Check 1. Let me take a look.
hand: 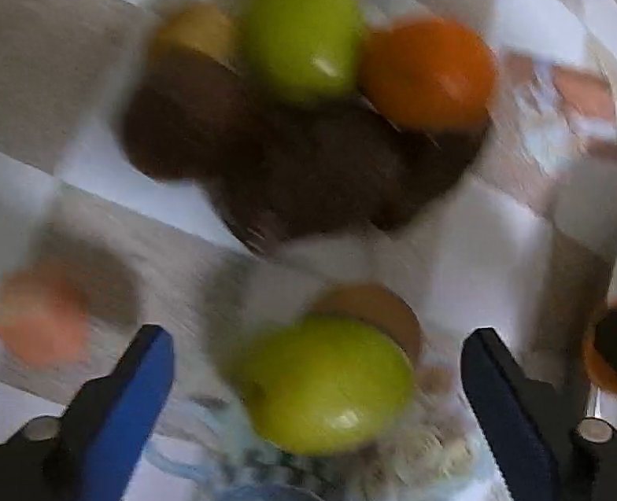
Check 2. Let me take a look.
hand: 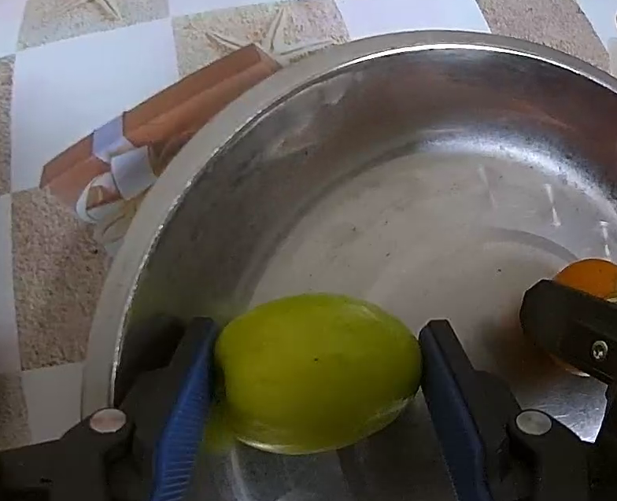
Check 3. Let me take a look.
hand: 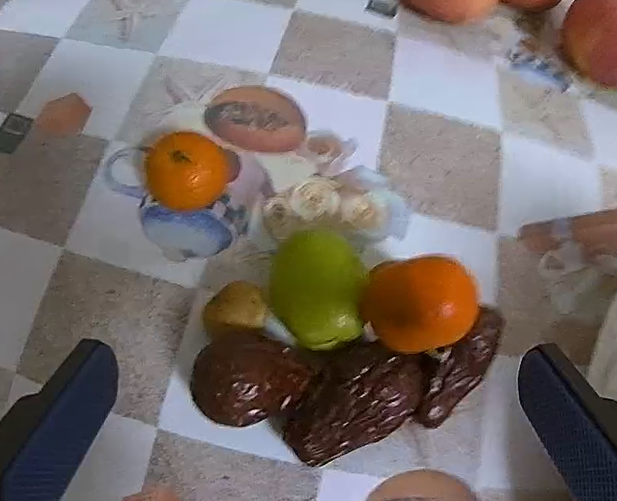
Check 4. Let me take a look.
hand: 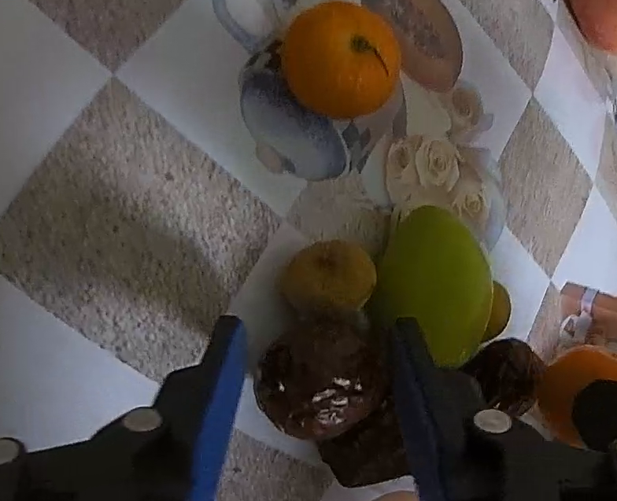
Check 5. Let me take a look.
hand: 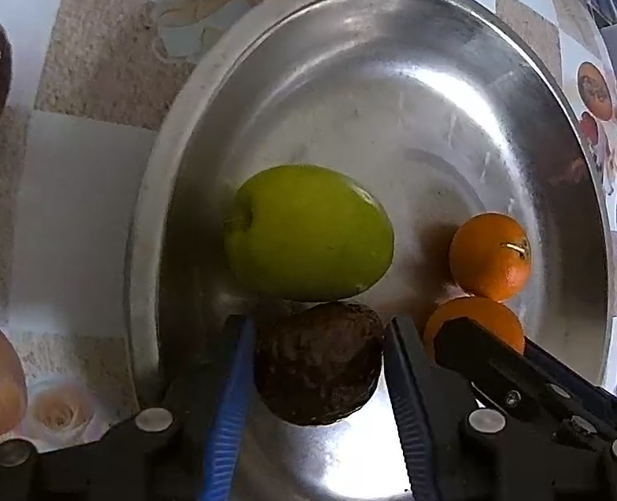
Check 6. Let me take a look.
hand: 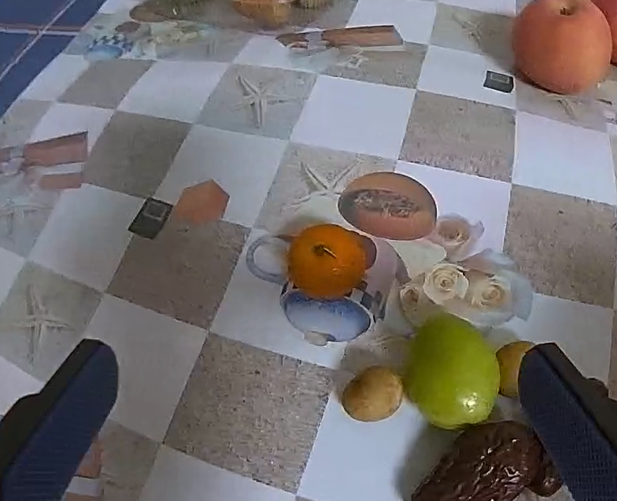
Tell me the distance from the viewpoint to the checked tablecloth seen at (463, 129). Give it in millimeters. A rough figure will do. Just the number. 281
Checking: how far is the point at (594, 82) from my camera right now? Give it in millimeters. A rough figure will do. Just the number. 276
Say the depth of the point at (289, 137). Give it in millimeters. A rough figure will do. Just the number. 294
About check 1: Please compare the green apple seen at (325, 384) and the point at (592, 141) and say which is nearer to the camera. green apple seen at (325, 384)
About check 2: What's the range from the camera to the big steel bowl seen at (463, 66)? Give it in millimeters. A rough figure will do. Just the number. 151
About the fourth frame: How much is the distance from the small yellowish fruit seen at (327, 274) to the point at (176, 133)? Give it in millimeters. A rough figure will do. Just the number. 59
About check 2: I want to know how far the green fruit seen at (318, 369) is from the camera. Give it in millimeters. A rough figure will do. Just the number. 101
